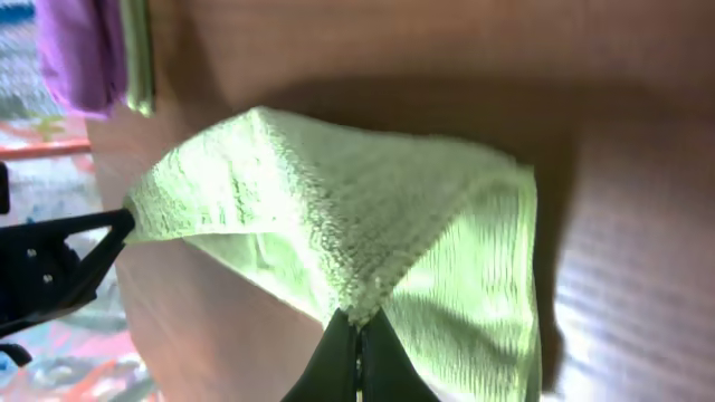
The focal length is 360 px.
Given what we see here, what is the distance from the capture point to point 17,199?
34.14 inches

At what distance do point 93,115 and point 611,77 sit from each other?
1.369ft

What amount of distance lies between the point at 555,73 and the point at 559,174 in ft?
0.102

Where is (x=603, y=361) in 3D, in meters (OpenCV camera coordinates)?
(0.081, 0.052, 0.116)

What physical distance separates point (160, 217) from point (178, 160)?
0.046 m

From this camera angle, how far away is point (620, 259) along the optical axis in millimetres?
106

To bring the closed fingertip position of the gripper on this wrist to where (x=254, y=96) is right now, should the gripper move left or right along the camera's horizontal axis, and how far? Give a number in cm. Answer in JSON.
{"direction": "left", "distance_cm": 6.4}

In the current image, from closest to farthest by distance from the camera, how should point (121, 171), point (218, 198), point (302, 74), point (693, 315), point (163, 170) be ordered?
point (693, 315)
point (302, 74)
point (218, 198)
point (163, 170)
point (121, 171)

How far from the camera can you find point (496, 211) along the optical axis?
12.7 centimetres

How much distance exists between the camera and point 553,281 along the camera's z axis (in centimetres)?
12.2

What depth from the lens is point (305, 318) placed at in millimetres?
247

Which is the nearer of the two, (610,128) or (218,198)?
(610,128)

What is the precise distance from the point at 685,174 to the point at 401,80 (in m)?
0.097

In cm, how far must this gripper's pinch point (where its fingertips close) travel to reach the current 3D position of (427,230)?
3.9

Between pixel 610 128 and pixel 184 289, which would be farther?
pixel 184 289

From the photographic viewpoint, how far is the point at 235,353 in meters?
0.364

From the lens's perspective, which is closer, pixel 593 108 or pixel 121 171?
pixel 593 108

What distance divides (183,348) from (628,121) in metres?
0.575

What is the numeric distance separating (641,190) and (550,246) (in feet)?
0.103

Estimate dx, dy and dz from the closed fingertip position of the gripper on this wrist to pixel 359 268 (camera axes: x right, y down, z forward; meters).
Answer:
(0.002, -0.016, 0.005)

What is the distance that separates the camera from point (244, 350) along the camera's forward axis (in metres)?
0.344

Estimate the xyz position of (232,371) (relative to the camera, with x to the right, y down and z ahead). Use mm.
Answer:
(-128, 182, 381)

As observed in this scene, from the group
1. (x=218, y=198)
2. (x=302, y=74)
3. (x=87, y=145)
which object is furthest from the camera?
(x=87, y=145)

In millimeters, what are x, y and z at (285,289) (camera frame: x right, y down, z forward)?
(-44, 57, 230)

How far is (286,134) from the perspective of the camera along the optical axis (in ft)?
0.557

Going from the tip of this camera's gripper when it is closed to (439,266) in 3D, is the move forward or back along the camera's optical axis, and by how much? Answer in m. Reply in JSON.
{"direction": "forward", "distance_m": 0.051}

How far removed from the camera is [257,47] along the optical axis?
21.9 cm
